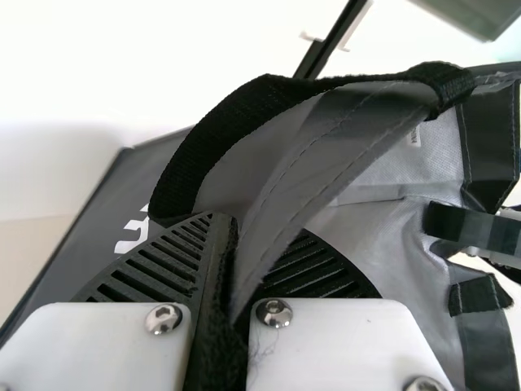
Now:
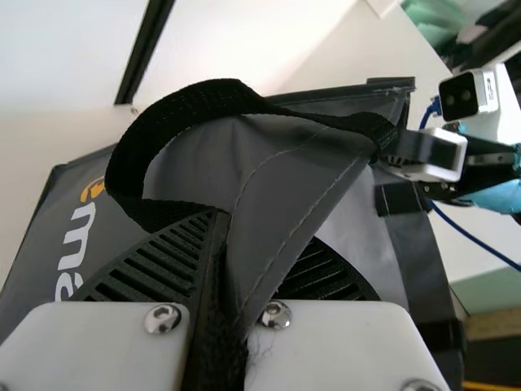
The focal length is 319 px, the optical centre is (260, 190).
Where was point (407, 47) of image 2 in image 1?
out of view
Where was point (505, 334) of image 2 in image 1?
out of view
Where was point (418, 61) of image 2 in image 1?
out of view
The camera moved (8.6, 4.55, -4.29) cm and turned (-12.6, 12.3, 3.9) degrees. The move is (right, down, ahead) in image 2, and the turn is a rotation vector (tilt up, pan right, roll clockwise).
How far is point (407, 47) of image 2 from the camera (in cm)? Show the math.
Same point in image 1: out of view, so can't triangulate
Depth by eye ~ 77.3 cm
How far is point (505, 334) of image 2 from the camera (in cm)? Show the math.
Same point in image 1: out of view, so can't triangulate
Depth by eye ~ 133.0 cm
